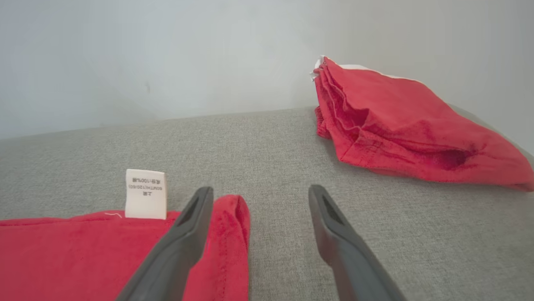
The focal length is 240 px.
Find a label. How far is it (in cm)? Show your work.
Location: (146, 193)
Opposite edges: (145, 218), (146, 170)
Span in pixels = sqrt((146 - 145)**2 + (218 - 170)**2) = 48 px
Actual span ~ 3.2 cm
Depth = focal length * actual span / span in pixels = 240 * 3.2 / 48 = 16.0 cm
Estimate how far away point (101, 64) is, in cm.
39.7
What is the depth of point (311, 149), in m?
0.23
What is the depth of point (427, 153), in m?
0.19
